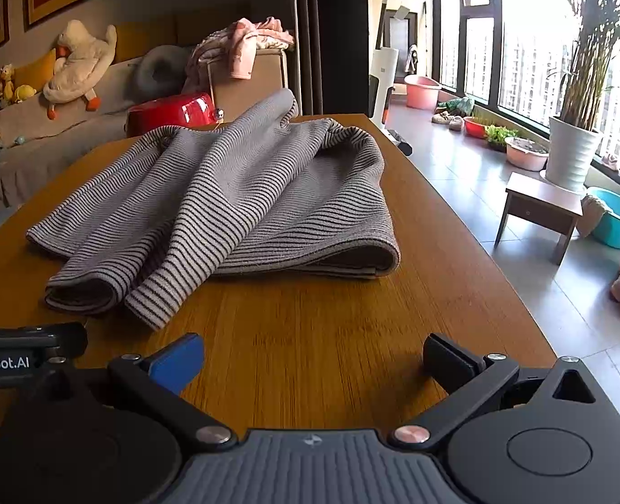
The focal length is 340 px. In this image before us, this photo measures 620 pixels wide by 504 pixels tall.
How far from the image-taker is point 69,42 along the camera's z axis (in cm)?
131.5

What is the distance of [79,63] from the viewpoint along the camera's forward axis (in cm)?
130.9

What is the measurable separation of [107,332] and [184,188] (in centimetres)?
15.2

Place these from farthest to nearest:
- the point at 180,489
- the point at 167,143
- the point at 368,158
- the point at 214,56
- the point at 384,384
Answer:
the point at 214,56 → the point at 167,143 → the point at 368,158 → the point at 384,384 → the point at 180,489

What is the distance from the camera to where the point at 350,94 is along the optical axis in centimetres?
144.8

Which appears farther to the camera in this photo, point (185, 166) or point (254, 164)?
point (185, 166)

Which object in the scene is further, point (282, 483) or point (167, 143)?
point (167, 143)

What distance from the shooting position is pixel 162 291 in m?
0.15

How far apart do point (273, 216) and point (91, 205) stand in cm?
20.7

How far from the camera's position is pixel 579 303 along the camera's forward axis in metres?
0.88

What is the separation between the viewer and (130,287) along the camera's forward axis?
0.16 m

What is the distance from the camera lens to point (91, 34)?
134.7 centimetres

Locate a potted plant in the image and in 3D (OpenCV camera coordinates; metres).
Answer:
(575, 130), at (1.326, -0.613, 1.218)

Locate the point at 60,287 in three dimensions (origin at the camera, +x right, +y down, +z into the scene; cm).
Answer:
(-15.8, 2.2, 17.1)

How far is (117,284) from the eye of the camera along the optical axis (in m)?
0.16

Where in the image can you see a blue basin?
[614,216]

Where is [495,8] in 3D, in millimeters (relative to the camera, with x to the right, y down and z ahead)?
(1616, -2152, 2052)

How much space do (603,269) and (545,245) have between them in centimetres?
30.2

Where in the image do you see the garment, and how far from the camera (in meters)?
(237, 203), 0.210 meters

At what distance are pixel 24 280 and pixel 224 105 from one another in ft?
2.91

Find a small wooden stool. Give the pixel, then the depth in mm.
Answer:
[539, 212], 1040 mm
